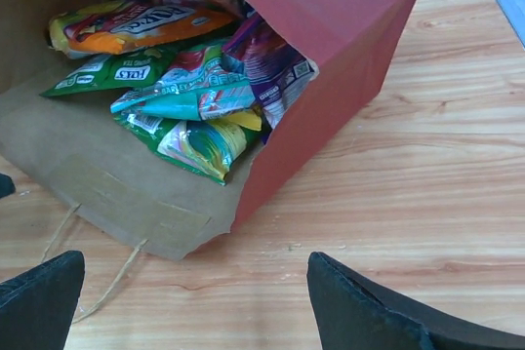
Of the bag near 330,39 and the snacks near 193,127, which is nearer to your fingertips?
The bag
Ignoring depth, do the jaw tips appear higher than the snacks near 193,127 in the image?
No
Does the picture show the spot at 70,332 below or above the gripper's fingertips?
Below
